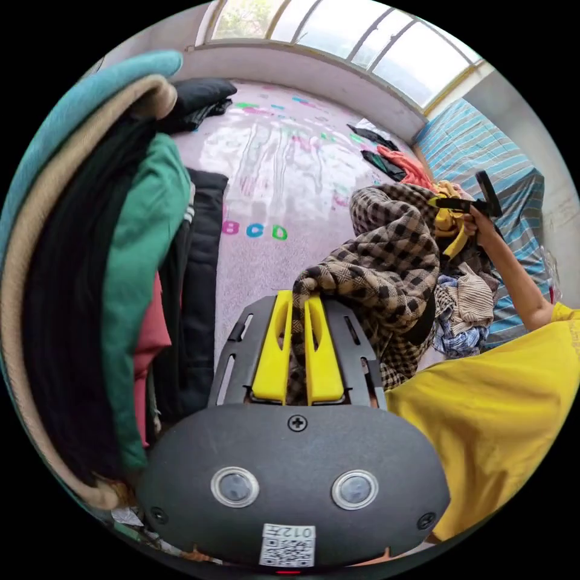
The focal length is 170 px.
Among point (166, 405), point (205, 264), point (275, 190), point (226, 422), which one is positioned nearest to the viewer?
point (226, 422)

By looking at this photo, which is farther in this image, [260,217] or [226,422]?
[260,217]

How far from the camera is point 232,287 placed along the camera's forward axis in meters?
0.335

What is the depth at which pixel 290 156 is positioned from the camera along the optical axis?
0.491m

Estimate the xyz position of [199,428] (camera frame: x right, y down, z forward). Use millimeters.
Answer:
(-32, 46, 42)

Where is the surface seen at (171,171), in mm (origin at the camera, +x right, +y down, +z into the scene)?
(-146, -151, 141)

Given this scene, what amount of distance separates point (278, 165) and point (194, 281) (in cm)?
45.4

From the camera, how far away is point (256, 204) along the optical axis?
0.396m

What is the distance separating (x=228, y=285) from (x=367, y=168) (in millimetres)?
835

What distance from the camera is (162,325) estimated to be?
6.40 inches

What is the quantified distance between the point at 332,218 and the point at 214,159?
0.419m

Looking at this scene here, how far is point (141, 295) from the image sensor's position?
113 millimetres

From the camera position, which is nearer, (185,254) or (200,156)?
(185,254)

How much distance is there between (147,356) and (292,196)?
1.609ft

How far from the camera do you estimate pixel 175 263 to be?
0.731ft

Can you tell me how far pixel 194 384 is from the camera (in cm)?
26.3

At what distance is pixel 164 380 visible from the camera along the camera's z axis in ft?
0.610

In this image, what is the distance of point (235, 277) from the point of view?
34.1cm

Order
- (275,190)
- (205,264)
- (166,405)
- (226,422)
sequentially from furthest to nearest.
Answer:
(275,190)
(205,264)
(166,405)
(226,422)

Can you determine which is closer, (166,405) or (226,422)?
(226,422)

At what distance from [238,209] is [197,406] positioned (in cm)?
44.4

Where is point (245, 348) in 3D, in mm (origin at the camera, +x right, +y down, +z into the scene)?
(-23, 26, 79)

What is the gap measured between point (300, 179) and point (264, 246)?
0.290 meters
